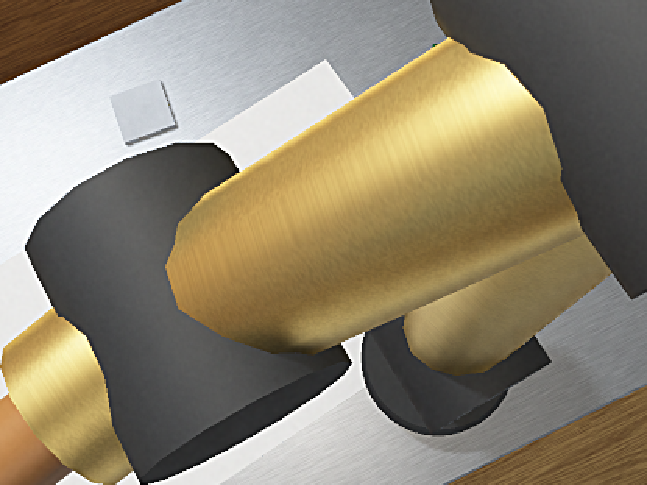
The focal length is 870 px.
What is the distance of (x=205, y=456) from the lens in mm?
381

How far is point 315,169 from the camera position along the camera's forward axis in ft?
0.957

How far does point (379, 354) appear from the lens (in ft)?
2.491

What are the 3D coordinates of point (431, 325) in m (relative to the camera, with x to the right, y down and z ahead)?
(0.064, 0.049, 0.518)

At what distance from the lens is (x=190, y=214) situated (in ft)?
1.103

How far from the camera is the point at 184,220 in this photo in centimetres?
33.6

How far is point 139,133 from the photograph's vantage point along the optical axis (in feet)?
2.814

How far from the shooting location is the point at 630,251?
0.779ft

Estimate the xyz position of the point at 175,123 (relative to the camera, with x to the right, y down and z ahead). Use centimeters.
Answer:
(-14.8, -11.8, 86.4)

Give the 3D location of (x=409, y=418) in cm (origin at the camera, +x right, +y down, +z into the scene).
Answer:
(7.3, 15.0, 74.4)

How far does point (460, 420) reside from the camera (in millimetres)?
741

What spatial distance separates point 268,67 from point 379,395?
348 millimetres

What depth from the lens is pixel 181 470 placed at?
0.381m
